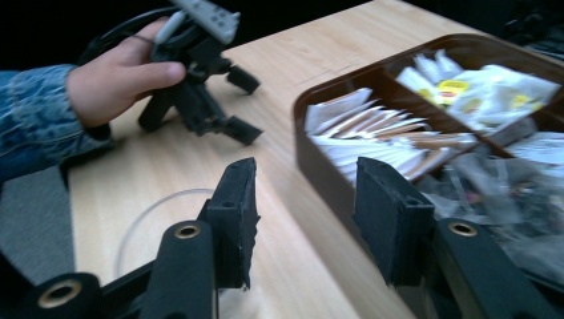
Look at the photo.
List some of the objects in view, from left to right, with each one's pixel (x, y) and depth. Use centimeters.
white paper packet: [321, 116]; 28.1 cm
white paper packet: [410, 77]; 30.1 cm
white paper packet: [426, 67]; 31.2 cm
white paper packet: [448, 68]; 31.5 cm
brown plastic tray: [472, 52]; 32.3 cm
white paper packet: [496, 96]; 26.8 cm
clear plastic bag: [522, 206]; 19.1 cm

